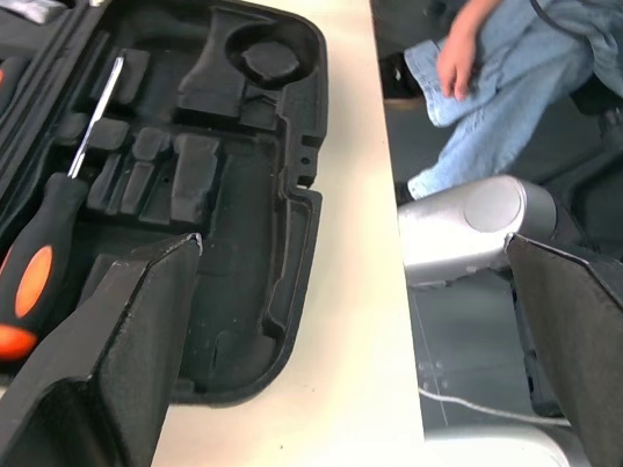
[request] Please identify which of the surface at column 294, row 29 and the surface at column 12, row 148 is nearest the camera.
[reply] the surface at column 12, row 148
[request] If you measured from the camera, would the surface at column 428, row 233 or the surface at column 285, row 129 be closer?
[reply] the surface at column 285, row 129
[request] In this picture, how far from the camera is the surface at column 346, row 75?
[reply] 31.7 cm
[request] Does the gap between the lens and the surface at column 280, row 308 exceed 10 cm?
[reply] yes
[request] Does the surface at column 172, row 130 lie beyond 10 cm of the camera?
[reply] yes
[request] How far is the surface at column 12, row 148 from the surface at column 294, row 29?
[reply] 18.0 cm
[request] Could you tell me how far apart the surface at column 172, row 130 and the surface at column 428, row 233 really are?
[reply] 29.8 cm
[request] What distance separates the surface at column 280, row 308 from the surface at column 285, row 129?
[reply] 10.6 cm
